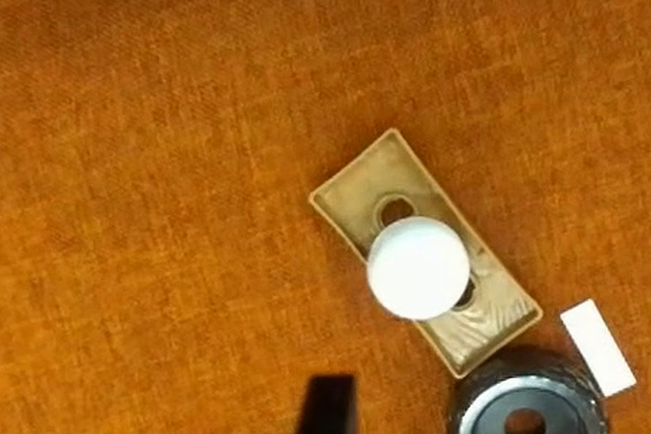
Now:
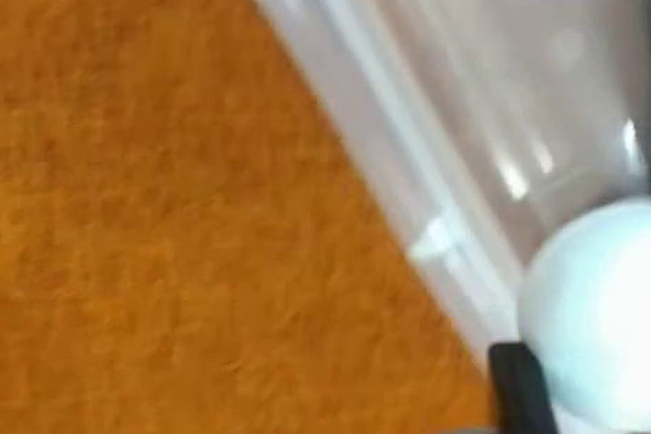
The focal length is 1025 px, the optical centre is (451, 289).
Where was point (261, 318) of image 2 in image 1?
out of view
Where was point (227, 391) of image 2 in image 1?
out of view
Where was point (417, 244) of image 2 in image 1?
out of view
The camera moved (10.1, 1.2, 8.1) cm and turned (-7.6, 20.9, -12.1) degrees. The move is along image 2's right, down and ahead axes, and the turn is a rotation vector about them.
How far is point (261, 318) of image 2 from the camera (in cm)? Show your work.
In image 1: out of view, so can't triangulate
Estimated depth ≈ 37.2 cm
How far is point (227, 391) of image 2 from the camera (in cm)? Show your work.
In image 1: out of view, so can't triangulate
Estimated depth ≈ 37.8 cm
